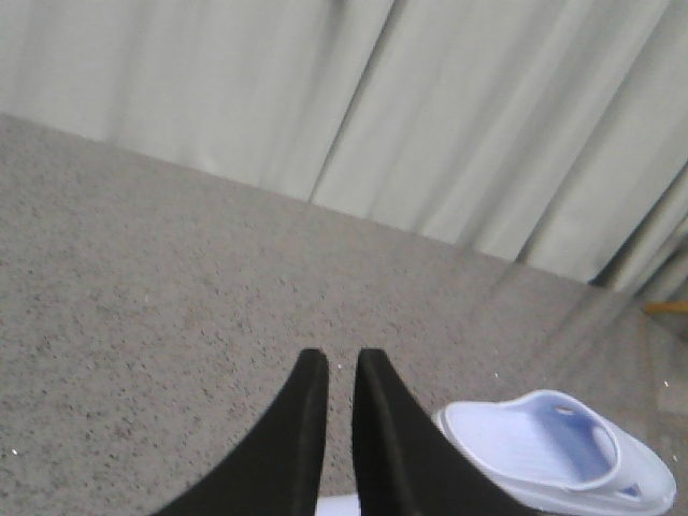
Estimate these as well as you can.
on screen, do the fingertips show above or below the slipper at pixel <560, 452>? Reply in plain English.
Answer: In the picture, the fingertips are above the slipper at pixel <560, 452>.
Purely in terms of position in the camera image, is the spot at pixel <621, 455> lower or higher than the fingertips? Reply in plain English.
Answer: The spot at pixel <621, 455> is lower in the camera image.
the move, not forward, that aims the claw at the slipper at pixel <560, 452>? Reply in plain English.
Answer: It needs 18.9 centimeters right and 26.2 centimeters down.
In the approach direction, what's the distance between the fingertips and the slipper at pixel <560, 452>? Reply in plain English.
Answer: The slipper at pixel <560, 452> is 26.5 centimeters ahead.
